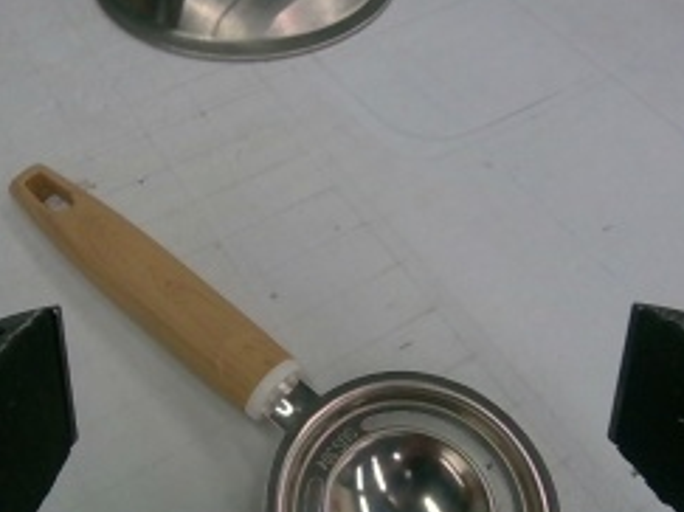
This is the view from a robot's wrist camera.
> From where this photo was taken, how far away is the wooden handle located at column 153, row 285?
Estimated at 7.1 in.
